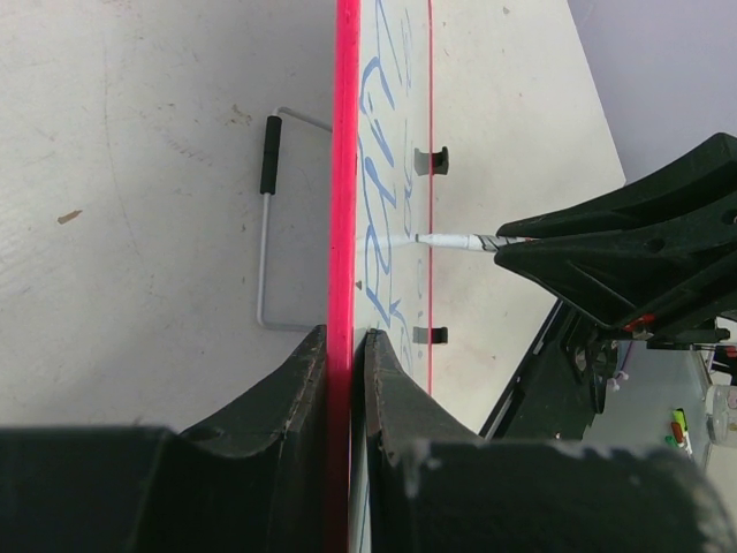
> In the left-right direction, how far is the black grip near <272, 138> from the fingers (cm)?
left by 6.1 cm
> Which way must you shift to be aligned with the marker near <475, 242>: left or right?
right
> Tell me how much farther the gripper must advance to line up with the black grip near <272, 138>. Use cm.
20.9 cm
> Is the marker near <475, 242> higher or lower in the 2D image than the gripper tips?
higher
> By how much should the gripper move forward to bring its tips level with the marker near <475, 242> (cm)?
11.6 cm
